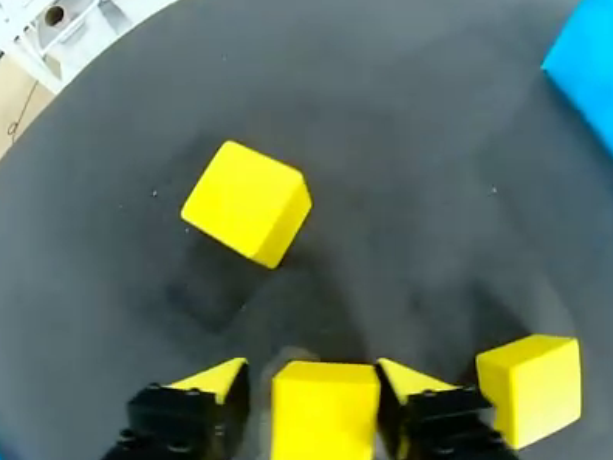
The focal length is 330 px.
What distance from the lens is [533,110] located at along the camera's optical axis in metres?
0.127

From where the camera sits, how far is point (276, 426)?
8.2cm

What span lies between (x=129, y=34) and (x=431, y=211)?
21.7 cm

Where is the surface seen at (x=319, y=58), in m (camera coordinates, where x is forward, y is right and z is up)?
(0.144, 0.006, 0.084)

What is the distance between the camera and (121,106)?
0.152 metres

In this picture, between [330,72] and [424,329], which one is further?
[330,72]

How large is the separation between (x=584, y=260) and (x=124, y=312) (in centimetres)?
21.0

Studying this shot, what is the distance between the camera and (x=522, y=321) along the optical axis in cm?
10.7

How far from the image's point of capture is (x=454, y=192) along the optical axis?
0.122 m

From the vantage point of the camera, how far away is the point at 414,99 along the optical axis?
13.4cm

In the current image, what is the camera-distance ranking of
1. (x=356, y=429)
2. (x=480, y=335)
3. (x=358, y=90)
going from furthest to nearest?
(x=358, y=90)
(x=480, y=335)
(x=356, y=429)

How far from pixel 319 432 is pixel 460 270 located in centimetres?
7.8

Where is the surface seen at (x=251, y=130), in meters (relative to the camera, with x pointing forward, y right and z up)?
(0.138, -0.024, 0.044)

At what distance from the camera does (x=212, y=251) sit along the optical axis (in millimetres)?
127

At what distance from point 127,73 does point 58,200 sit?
8.5 centimetres

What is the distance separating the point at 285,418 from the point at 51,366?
0.138 m

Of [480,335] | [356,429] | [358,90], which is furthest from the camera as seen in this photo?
[358,90]

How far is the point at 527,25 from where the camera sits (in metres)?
0.142

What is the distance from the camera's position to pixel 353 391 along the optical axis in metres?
0.082

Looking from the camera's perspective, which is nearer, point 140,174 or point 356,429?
point 356,429

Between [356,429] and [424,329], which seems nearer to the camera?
[356,429]

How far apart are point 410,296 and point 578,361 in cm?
6.9

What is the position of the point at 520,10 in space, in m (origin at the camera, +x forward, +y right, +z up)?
(0.146, 0.143, 0.150)
